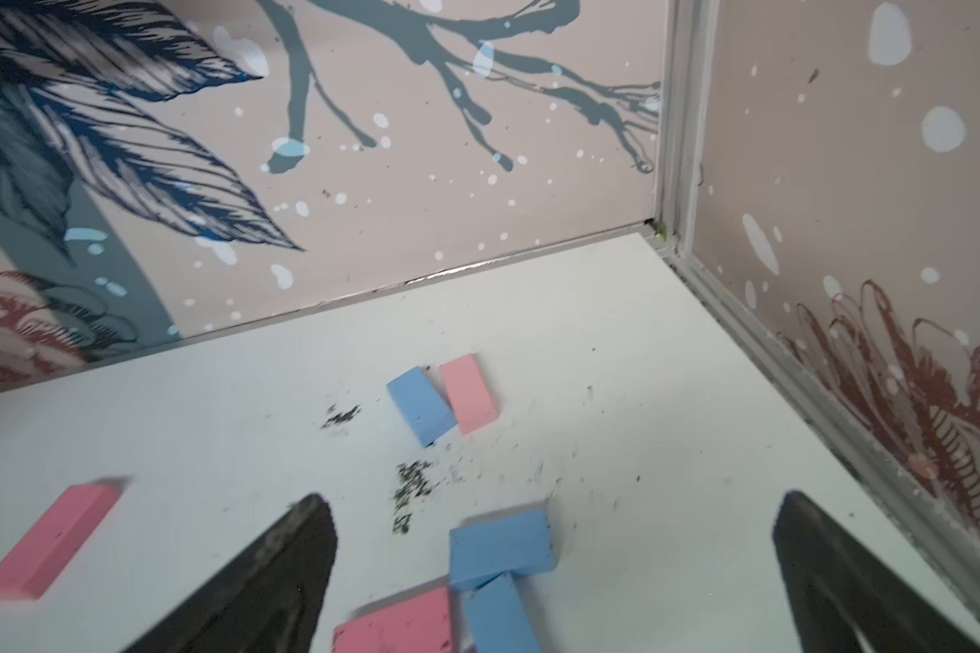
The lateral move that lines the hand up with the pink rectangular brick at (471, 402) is 6.5 cm to the left.
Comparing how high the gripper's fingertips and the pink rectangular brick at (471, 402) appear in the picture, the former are lower.
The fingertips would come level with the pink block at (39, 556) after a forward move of 10.4 cm.
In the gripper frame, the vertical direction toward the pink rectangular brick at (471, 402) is down.
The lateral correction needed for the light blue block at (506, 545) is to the left.
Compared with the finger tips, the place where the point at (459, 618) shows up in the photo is lower.
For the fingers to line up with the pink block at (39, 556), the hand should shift 31.9 cm to the left.
